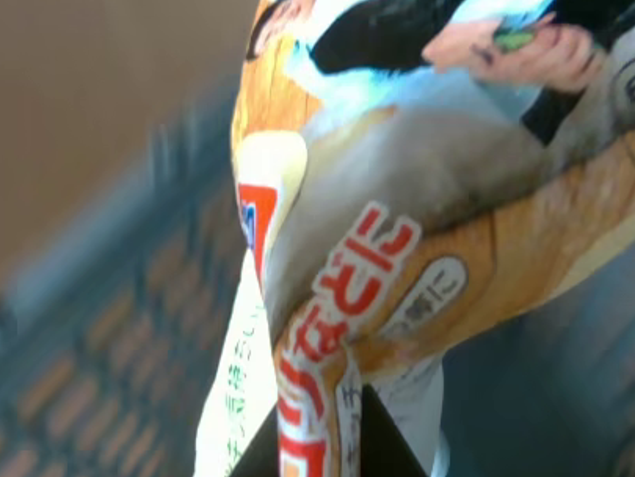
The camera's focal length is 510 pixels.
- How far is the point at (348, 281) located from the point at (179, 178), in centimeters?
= 17.3
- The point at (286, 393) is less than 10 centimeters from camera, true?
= Yes.
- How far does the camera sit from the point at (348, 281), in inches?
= 2.8
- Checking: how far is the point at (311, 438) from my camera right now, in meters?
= 0.068
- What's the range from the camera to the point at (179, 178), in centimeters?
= 22.6
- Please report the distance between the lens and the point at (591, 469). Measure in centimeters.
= 34.1
